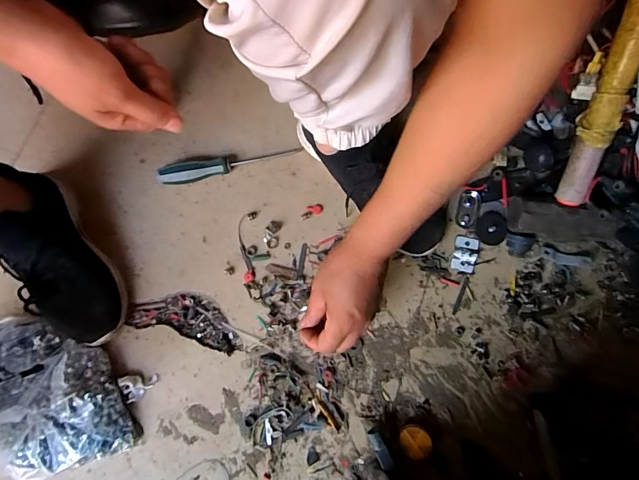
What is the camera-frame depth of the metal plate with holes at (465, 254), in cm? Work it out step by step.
Opposite edges: (469, 236), (461, 273)
Actual size parallel to the image plane ≈ 4.7 cm
Size in the image = sqrt((469 - 461)^2 + (273 - 236)^2) = 38 px
Focal length ≈ 390 px
Depth = focal length * actual size / size in the image = 390 * 4.7 / 38 = 48.2 cm
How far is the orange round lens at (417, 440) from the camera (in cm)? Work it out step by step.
Opposite edges: (415, 424), (415, 460)
Actual size parallel to the image plane ≈ 4.0 cm
Size in the image = 460 - 424 = 36 px
Depth = focal length * actual size / size in the image = 390 * 4.0 / 36 = 43.3 cm
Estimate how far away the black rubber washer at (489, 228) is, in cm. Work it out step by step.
Opposite edges: (491, 210), (491, 246)
Actual size parallel to the image plane ≈ 4.5 cm
Size in the image = 246 - 210 = 36 px
Depth = focal length * actual size / size in the image = 390 * 4.5 / 36 = 48.8 cm
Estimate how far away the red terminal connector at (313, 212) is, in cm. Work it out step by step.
Opposite edges: (300, 216), (323, 207)
Actual size parallel to the image plane ≈ 3.2 cm
Size in the image = sqrt((323 - 300)^2 + (216 - 207)^2) = 25 px
Depth = focal length * actual size / size in the image = 390 * 3.2 / 25 = 49.9 cm
